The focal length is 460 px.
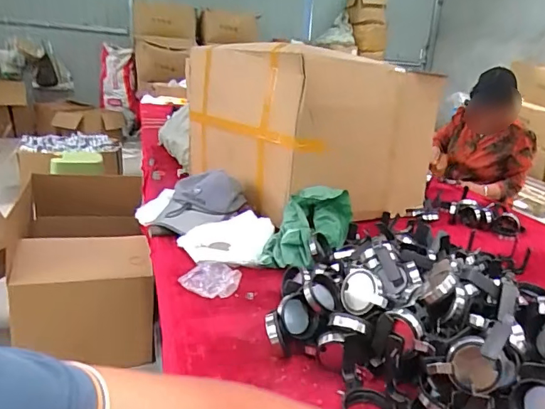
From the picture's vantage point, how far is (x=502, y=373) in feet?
1.856

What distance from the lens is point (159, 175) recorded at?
155.8 centimetres

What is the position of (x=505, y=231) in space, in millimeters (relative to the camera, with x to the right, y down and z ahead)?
(667, 78, 1263)

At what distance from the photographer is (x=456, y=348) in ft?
1.853

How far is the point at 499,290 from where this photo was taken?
0.655m

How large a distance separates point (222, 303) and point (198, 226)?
30.4 cm

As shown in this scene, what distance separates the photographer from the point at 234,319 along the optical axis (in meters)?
0.776

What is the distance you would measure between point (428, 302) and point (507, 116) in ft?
5.797

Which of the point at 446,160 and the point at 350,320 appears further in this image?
the point at 446,160

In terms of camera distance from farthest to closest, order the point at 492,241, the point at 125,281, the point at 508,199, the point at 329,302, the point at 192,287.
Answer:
the point at 508,199 > the point at 125,281 > the point at 492,241 > the point at 192,287 > the point at 329,302

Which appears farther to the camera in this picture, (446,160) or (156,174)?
(446,160)

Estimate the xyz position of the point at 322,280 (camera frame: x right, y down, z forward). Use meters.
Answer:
(0.080, 0.122, 0.731)

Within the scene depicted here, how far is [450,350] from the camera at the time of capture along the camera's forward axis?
0.569m

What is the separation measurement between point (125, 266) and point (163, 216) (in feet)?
1.655

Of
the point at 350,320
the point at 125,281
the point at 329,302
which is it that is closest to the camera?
the point at 350,320

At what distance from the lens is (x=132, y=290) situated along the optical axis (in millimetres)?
1523

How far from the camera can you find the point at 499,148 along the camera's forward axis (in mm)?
1955

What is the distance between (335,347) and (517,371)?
0.235m

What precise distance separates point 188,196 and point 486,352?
0.755m

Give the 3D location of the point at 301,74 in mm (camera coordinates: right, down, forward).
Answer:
(69, -306, 1086)

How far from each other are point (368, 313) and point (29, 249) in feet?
4.317

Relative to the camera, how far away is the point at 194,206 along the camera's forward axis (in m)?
1.094

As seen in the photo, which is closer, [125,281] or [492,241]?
[492,241]
